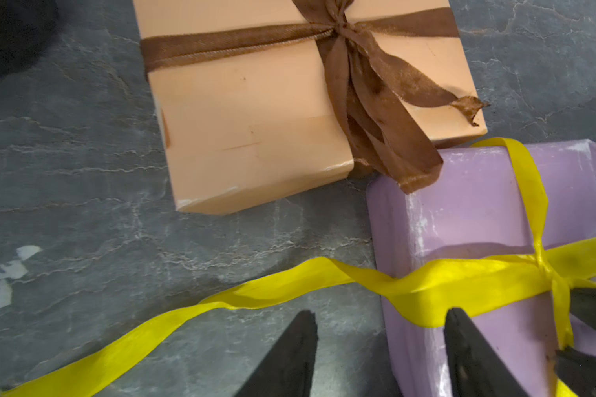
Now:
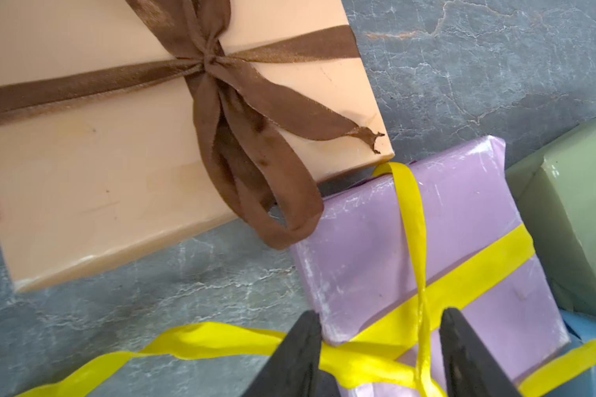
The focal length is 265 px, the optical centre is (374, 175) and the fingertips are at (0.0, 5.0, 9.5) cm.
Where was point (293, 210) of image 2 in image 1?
[409, 163]
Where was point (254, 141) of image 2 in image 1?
[371, 102]
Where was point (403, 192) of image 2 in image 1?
[518, 161]
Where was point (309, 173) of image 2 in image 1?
[424, 133]
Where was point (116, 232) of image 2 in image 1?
[257, 169]
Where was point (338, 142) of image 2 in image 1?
[440, 112]
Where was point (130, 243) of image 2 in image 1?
[267, 180]
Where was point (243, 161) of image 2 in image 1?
[363, 118]
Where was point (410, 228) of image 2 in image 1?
[529, 197]
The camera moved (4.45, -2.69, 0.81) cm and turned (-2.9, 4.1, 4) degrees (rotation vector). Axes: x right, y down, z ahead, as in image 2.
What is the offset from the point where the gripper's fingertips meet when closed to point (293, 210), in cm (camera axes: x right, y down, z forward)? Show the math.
Same point in image 1: (409, 163)
Lens distortion: small
Corrected for the turn = (409, 163) rotated by (2.9, -4.1, -4) degrees = (389, 148)
Parallax in x = 389 - 293 = 96 px
Pixels from centre = 389 - 374 = 15 px
Depth = (focal length * move right - pixels from centre * move ahead) / parallax = (265 * 4.45 - 15 * 0.81) / 96 = (1179.25 - 12.15) / 96 = 1167.1 / 96 = 12.2 cm
Right of the camera = (x - centre x) * depth / focal length = (293 - 374) * 12.2 / 265 = -3.7 cm
Down from the camera = (y - centre y) * depth / focal length = (210 - 175) * 12.2 / 265 = 1.6 cm
Offset = (right, down, depth) - fingertips = (-3.7, 1.6, 12.2) - (0.0, 5.0, 9.5) = (-3.7, -3.4, 2.7) cm
Between the fingers? no
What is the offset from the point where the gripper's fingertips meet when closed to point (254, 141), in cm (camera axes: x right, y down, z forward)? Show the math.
Same point in image 1: (371, 102)
Lens distortion: small
Corrected for the turn = (371, 102) rotated by (2.9, -4.1, -4) degrees = (346, 88)
Parallax in x = 346 - 254 = 92 px
Pixels from centre = 346 - 374 = -28 px
Depth = (focal length * move right - pixels from centre * move ahead) / parallax = (265 * 4.45 - (-28) * 0.81) / 92 = (1179.25 - (-22.68)) / 92 = 1201.93 / 92 = 13.1 cm
Right of the camera = (x - centre x) * depth / focal length = (254 - 374) * 13.1 / 265 = -5.9 cm
Down from the camera = (y - centre y) * depth / focal length = (141 - 175) * 13.1 / 265 = -1.7 cm
Offset = (right, down, depth) - fingertips = (-5.9, -1.7, 13.1) - (0.0, 5.0, 9.5) = (-5.9, -6.7, 3.6) cm
Between the fingers? no
